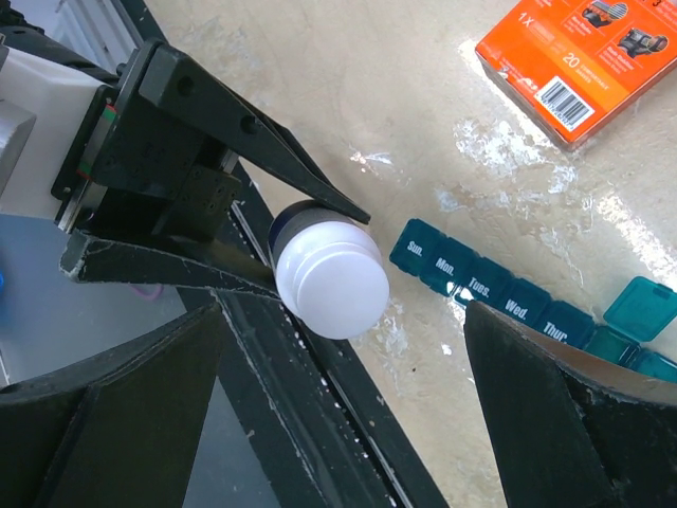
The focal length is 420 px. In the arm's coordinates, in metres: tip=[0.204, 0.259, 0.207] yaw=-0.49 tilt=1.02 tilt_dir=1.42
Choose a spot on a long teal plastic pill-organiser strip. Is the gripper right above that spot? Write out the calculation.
Long teal plastic pill-organiser strip: pixel (424, 253)
Going straight down, the gripper lands at: (371, 307)
Offset right in the image ≈ -0.024 m (measured parallel to the ground, though from here the point appears right of the landing spot)
Offset up in the image ≈ 0.032 m
Image right, in the arm's axes = (cos(yaw), sin(yaw)) = (cos(-0.49), sin(-0.49)) = (0.882, -0.471)
Image up, in the arm's axes = (-sin(yaw), cos(yaw)) = (0.471, 0.882)
Move = offset right × image right + offset up × image up = -0.024 × (0.882, -0.471) + 0.032 × (0.471, 0.882) = (-0.006, 0.040) m
Target = tip + move = (0.204, 0.259) + (-0.006, 0.040) = (0.198, 0.299) m
Distance to move = √((-0.006)² + 0.040²) = 0.040 m
Lined up (within 0.02 m)? 0.040 ≥ 0.02, so no
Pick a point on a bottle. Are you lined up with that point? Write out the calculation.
Bottle: pixel (330, 274)
Going straight down, the gripper lands at: (371, 307)
Offset right in the image ≈ -0.012 m
Offset up in the image ≈ 0.013 m
Image right, in the arm's axes = (cos(yaw), sin(yaw)) = (cos(-0.49), sin(-0.49)) = (0.882, -0.471)
Image up, in the arm's axes = (-sin(yaw), cos(yaw)) = (0.471, 0.882)
Move = offset right × image right + offset up × image up = -0.012 × (0.882, -0.471) + 0.013 × (0.471, 0.882) = (-0.004, 0.017) m
Target = tip + move = (0.204, 0.259) + (-0.004, 0.017) = (0.200, 0.276) m
Distance to move = √((-0.004)² + 0.017²) = 0.017 m
Lined up (within 0.02 m)? 0.017 < 0.02, so yes
